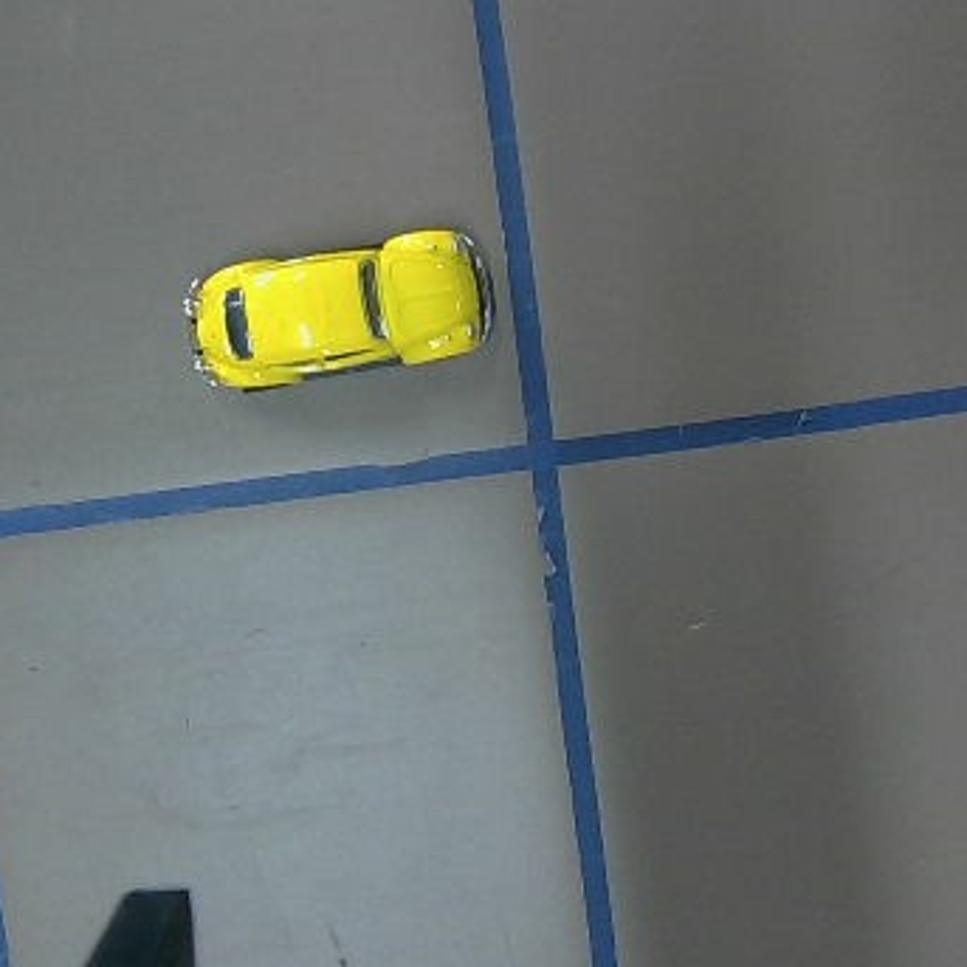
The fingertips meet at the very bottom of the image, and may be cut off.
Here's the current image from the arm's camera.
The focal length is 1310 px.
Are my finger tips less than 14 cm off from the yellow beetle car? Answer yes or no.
No

